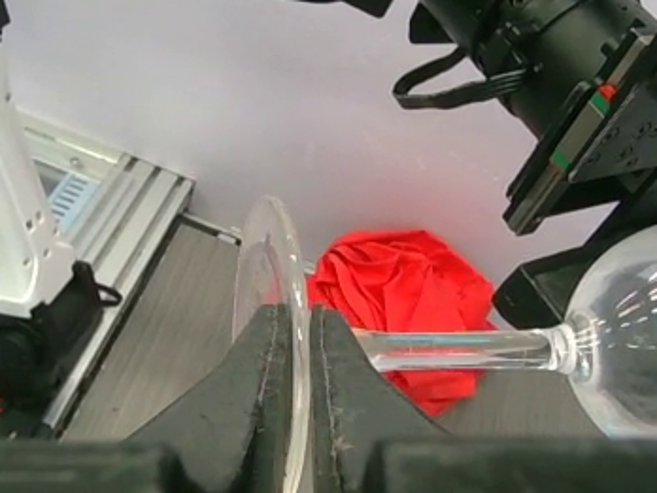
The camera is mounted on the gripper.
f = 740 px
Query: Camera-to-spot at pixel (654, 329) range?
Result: 182 mm
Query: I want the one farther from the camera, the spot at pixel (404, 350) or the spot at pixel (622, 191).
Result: the spot at pixel (622, 191)
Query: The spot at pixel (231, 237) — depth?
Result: 854 mm
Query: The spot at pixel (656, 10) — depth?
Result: 616 mm
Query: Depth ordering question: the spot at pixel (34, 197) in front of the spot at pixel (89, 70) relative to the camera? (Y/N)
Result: Y
